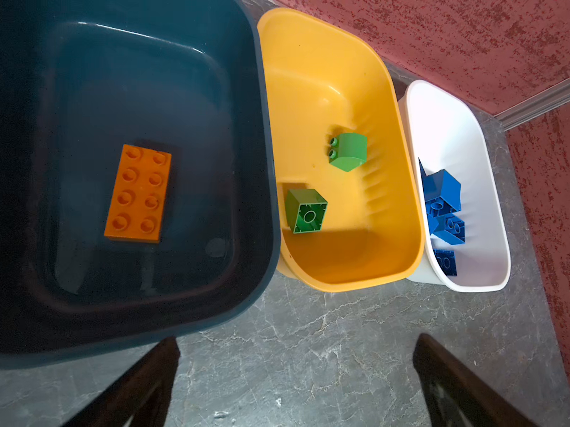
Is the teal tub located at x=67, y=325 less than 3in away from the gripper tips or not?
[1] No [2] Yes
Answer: 1
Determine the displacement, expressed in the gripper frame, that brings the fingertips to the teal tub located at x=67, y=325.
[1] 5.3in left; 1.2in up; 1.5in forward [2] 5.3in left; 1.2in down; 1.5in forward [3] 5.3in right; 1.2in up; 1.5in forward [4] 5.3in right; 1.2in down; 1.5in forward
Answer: 2
